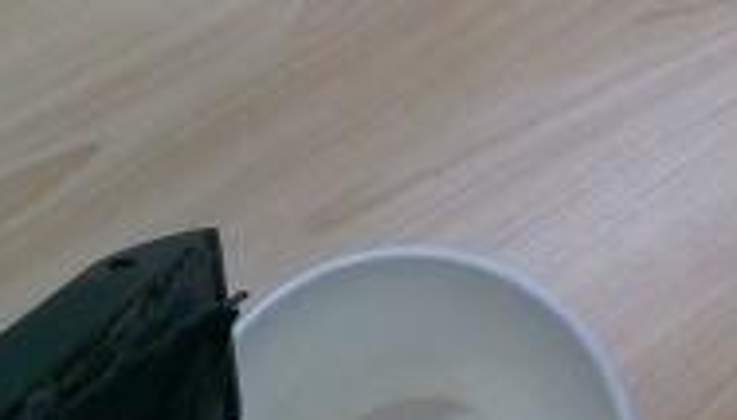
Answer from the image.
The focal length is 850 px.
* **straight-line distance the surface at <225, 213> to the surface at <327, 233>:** 3 cm
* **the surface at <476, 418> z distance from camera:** 21 cm
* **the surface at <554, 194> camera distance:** 23 cm
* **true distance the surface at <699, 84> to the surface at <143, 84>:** 16 cm
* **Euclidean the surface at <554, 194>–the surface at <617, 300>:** 3 cm
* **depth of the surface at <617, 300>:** 22 cm
